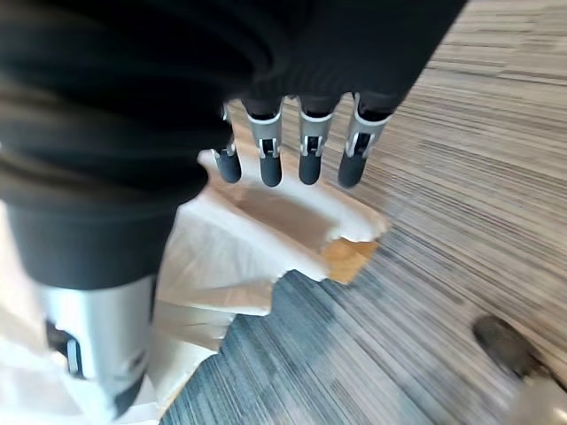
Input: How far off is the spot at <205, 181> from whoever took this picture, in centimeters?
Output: About 7.0 centimeters
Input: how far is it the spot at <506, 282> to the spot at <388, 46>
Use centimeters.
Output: About 60.8 centimeters
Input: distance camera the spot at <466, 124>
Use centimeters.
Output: About 64.6 centimeters
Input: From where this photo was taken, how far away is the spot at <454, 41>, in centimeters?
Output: About 74.2 centimeters
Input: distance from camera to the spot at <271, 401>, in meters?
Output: About 0.694 meters
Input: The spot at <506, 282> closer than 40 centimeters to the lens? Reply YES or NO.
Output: NO
